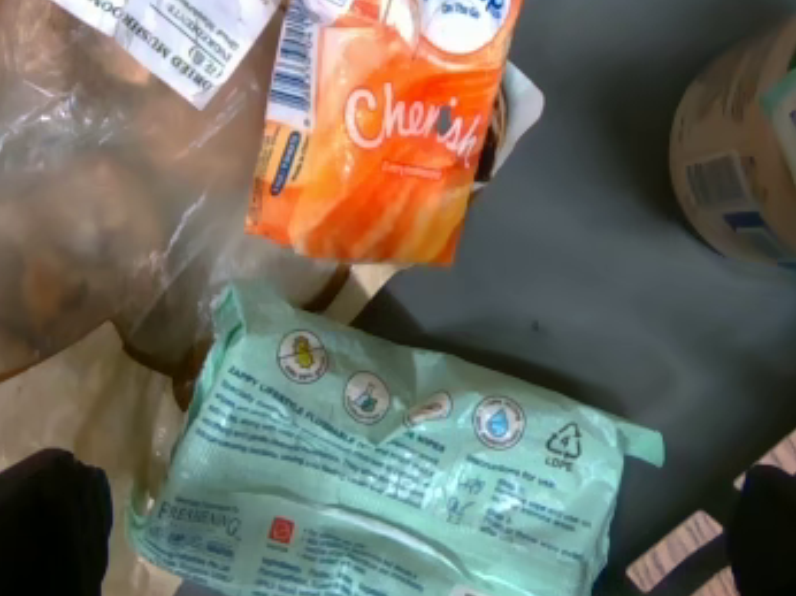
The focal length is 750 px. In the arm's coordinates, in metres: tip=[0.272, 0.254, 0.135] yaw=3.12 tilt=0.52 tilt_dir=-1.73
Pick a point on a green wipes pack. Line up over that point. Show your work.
Green wipes pack: at (387, 505)
Going straight down, the gripper lands at: (381, 391)
Offset right in the picture ≈ 0.002 m
Offset up in the picture ≈ -0.027 m
Picture right, in the arm's axes = (cos(yaw), sin(yaw)) = (cos(3.12), sin(3.12)) = (-1.000, 0.022)
Picture up, in the arm's axes = (-sin(yaw), cos(yaw)) = (-0.022, -1.000)
Move = offset right · picture right + offset up · picture up = 0.002 · (-1.000, 0.022) + (-0.027) · (-0.022, -1.000) = (-0.001, 0.027) m
New position = tip + move = (0.272, 0.254) + (-0.001, 0.027) = (0.271, 0.281) m
Length of the move = √((-0.001)² + 0.027²) = 0.027 m
Lined up before the move (within 0.02 m)? 0.027 ≥ 0.02, so no
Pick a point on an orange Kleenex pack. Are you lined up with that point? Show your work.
Orange Kleenex pack: at (406, 3)
Going straight down, the gripper lands at: (381, 391)
Offset right in the picture ≈ 0.003 m
Offset up in the picture ≈ 0.085 m
Picture right, in the arm's axes = (cos(yaw), sin(yaw)) = (cos(3.12), sin(3.12)) = (-1.000, 0.022)
Picture up, in the arm's axes = (-sin(yaw), cos(yaw)) = (-0.022, -1.000)
Move = offset right · picture right + offset up · picture up = 0.003 · (-1.000, 0.022) + 0.085 · (-0.022, -1.000) = (-0.005, -0.085) m
New position = tip + move = (0.272, 0.254) + (-0.005, -0.085) = (0.267, 0.169) m
Length of the move = √((-0.005)² + (-0.085)²) = 0.085 m
Lined up (within 0.02 m)? 0.085 ≥ 0.02, so no
